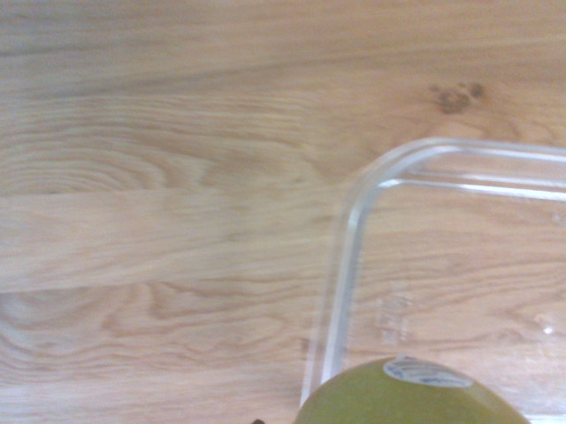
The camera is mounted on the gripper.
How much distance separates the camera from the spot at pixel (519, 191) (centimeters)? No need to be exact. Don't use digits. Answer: Thirty-two centimetres
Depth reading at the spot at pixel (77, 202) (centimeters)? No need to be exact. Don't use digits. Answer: Thirty centimetres
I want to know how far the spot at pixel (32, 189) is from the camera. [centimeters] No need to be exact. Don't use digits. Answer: Thirty centimetres
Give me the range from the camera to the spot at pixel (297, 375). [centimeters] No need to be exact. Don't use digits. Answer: Thirty-one centimetres
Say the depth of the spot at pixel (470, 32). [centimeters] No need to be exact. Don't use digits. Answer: Thirty-one centimetres
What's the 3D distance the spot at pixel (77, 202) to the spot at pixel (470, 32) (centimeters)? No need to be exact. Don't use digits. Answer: Twenty-four centimetres
